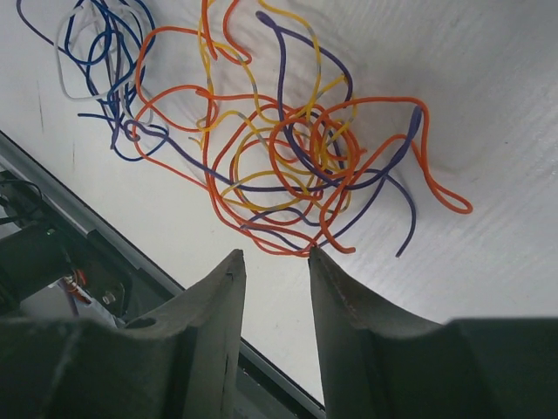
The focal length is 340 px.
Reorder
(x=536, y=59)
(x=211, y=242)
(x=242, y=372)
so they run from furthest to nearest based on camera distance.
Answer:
(x=242, y=372) > (x=211, y=242) > (x=536, y=59)

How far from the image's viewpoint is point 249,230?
0.22 meters

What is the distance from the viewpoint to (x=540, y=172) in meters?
0.13

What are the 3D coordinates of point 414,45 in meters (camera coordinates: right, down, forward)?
(0.051, -0.064, 0.128)

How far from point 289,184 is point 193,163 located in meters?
0.07

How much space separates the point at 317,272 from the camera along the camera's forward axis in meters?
0.12

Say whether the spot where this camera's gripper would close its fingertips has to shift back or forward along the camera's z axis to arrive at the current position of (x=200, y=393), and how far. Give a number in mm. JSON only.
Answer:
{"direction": "back", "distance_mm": 84}

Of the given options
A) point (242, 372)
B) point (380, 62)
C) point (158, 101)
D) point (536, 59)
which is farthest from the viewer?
point (242, 372)

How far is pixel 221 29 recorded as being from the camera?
16.5cm

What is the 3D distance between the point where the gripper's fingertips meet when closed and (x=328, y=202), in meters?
0.03

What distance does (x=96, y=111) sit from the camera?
245mm

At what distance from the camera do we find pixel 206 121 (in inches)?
7.61

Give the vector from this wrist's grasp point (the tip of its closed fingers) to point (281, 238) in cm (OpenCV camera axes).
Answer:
(0.2, -0.3, 5.7)

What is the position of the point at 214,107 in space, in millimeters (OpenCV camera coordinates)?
(-36, -59, 188)

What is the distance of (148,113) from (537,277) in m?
0.23

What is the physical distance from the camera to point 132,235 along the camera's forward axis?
0.29 m

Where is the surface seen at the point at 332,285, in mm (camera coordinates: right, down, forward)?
(15, 21, 99)

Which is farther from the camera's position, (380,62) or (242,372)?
(242,372)

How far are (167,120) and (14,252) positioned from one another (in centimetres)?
23.7

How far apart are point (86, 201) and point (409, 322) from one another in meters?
0.32

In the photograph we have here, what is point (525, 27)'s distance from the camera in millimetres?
110

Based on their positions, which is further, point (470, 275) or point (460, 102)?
point (470, 275)

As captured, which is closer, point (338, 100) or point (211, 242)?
point (338, 100)

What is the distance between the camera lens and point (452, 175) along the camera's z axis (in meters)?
0.14

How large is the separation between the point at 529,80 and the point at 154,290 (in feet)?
1.02

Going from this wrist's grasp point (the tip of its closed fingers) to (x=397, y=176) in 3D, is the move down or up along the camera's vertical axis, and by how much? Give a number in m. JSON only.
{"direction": "up", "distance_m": 0.034}

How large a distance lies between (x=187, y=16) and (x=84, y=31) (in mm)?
90
